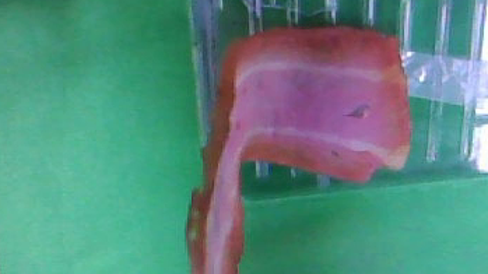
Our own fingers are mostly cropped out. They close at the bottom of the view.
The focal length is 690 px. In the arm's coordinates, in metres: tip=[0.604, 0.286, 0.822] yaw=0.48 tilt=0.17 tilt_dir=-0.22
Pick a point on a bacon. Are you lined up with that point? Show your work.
Bacon: pixel (311, 98)
Going straight down, the gripper lands at: (234, 82)
Offset right in the picture ≈ 0.024 m
Offset up in the picture ≈ -0.011 m
Picture right, in the arm's axes = (cos(yaw), sin(yaw)) = (cos(0.48), sin(0.48)) = (0.887, 0.462)
Picture up, in the arm's axes = (-sin(yaw), cos(yaw)) = (-0.462, 0.887)
Move = offset right × picture right + offset up × picture up = 0.024 × (0.887, 0.462) + (-0.011) × (-0.462, 0.887) = (0.026, 0.001) m
New position = tip + move = (0.604, 0.286) + (0.026, 0.001) = (0.630, 0.287) m
Length of the move = √(0.026² + 0.001²) = 0.026 m
Lined up (within 0.02 m)? 0.026 ≥ 0.02, so no
